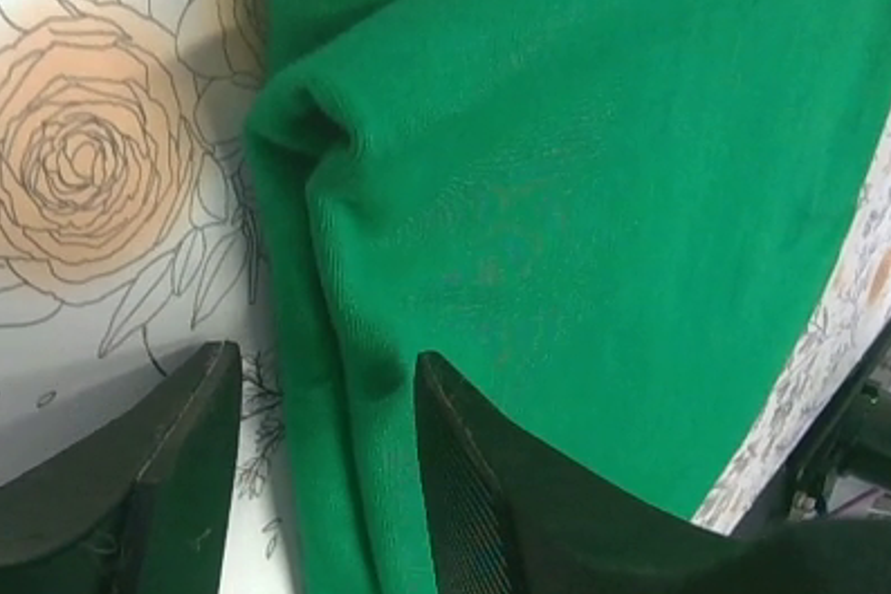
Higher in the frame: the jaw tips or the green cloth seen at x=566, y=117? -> The green cloth seen at x=566, y=117
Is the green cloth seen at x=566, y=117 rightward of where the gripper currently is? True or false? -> True
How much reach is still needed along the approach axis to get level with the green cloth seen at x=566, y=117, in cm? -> 5.1 centimetres
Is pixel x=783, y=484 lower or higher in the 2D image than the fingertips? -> Lower
